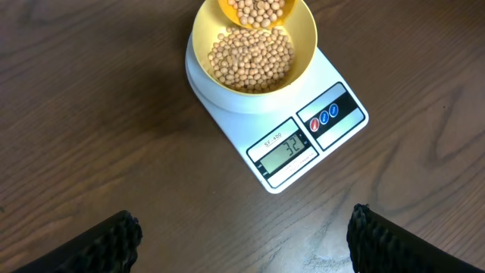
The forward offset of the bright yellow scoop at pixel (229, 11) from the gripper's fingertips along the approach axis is 20.0 cm.
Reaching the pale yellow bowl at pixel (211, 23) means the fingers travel 3.4 cm to the left, 6.6 cm up and 20.4 cm forward.
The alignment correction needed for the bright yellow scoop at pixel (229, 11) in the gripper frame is 1.4 cm to the left and 7.6 cm up.
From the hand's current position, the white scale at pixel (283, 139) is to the right.
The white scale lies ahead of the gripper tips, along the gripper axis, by 18.2 cm.
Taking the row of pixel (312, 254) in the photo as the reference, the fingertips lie above it.
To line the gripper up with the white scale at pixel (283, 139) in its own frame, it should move 4.5 cm to the right and 5.6 cm down.
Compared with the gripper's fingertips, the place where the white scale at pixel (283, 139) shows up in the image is higher.
